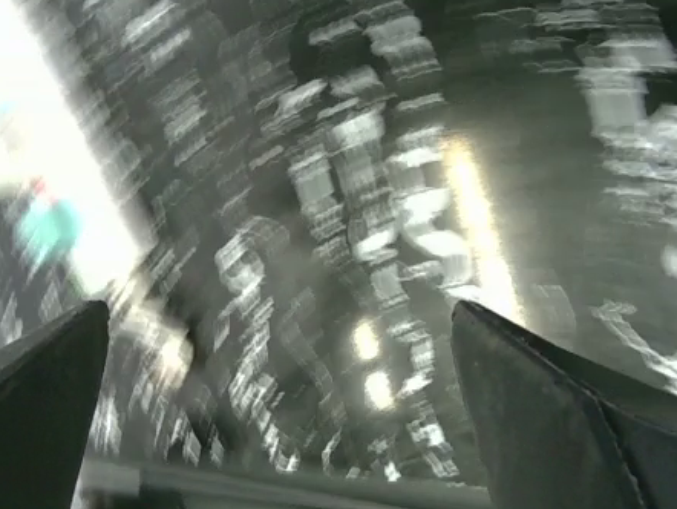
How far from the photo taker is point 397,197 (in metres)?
0.385

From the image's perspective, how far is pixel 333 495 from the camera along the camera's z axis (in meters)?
0.510

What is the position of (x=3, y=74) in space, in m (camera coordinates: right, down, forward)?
(-0.337, -0.181, 0.566)

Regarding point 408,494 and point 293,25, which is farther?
point 408,494

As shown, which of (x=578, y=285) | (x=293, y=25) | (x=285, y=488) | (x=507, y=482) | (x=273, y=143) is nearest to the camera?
(x=507, y=482)

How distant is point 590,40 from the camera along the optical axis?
29.9cm

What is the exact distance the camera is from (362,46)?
363 millimetres

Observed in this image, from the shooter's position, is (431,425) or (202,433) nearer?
(431,425)

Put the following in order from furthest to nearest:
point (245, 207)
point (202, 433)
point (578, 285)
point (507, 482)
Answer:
point (202, 433)
point (245, 207)
point (578, 285)
point (507, 482)

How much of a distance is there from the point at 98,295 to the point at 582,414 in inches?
23.34

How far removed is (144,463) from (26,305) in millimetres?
240

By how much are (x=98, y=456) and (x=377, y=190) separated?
543 mm

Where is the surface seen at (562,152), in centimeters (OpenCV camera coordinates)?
(11.7, -5.4, 32.4)

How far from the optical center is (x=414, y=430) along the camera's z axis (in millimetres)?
439

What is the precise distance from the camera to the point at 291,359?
0.483m

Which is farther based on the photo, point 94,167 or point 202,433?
point 202,433

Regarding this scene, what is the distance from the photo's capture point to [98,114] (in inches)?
20.38

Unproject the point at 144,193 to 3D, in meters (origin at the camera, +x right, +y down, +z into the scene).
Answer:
(-0.172, -0.054, 0.517)

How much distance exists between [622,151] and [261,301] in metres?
0.281

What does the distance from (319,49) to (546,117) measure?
0.146m

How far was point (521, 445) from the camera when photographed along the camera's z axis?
0.110m

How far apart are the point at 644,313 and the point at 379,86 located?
19.3cm

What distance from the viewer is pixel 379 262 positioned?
409mm
